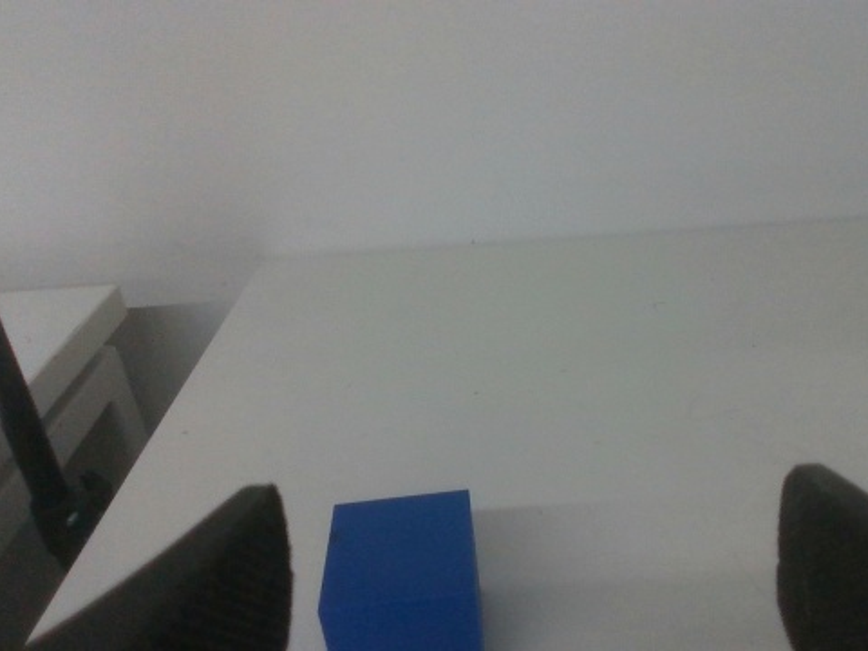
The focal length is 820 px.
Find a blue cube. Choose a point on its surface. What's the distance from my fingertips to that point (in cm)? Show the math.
Where the fingertips would meet: at (540, 539), depth ≈ 11.9 cm
Blue cube: at (402, 570), depth ≈ 27.8 cm
Forward = object depth - fingertip depth = 27.8 - 11.9 = 15.9 cm
Right of the fingertips ≈ -4.1 cm
Down from the fingertips ≈ 5.2 cm
Distance = sqrt(forward^2 + right^2 + down^2) = sqrt(15.9^2 + (-4.1)^2 + 5.2^2) = 17.2 cm
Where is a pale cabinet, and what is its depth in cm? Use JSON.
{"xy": [66, 340], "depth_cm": 55.9}
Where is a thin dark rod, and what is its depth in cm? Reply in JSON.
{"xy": [0, 362], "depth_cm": 45.7}
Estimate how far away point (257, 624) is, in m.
0.107
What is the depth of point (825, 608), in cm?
10.2
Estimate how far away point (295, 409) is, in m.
0.469
